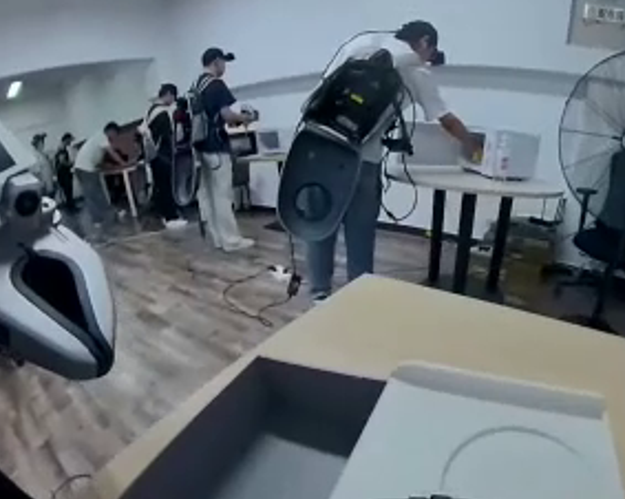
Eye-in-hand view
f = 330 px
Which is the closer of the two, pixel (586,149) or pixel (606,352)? pixel (606,352)
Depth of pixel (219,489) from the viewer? 0.21 m
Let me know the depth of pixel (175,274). 2.83 m
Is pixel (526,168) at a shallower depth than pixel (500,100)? yes
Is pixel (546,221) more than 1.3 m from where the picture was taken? yes
